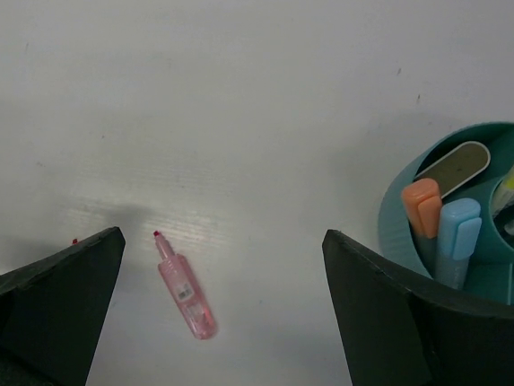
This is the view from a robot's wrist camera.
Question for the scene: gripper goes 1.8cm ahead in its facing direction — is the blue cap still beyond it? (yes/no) yes
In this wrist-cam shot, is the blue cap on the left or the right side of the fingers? right
